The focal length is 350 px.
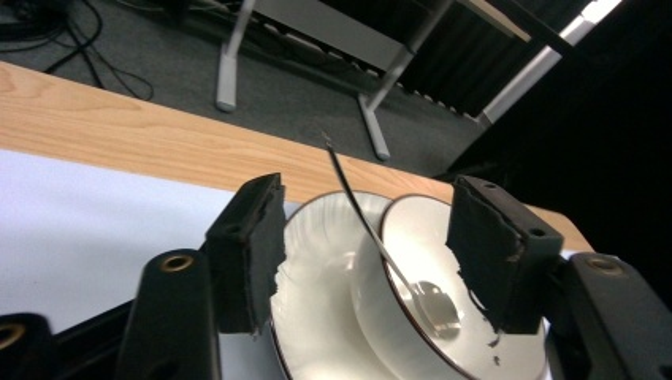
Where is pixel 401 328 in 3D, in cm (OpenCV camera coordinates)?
(2.9, 6.0, 14.9)

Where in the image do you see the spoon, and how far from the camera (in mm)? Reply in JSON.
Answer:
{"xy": [373, 230], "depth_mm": 176}

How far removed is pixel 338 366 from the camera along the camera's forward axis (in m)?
0.178

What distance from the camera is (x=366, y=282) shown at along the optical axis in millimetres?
168

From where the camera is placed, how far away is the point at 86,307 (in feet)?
0.492

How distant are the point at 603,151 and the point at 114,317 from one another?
1.532 metres

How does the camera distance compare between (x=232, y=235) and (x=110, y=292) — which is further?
(x=110, y=292)

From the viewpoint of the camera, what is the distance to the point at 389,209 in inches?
7.40

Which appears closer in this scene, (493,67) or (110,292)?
(110,292)

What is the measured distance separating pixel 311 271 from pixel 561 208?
1.399 m

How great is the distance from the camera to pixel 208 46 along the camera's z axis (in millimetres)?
1536

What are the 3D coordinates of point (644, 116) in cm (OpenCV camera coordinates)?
(101.3, -24.4, 112.2)

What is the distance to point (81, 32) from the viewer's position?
1.211 metres

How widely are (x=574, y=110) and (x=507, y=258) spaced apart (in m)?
1.516

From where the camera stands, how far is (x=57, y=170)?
0.599 feet

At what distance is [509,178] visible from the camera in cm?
151.6

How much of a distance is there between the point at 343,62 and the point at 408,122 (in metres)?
0.558

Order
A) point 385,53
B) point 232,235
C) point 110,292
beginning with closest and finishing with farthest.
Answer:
point 232,235 → point 110,292 → point 385,53
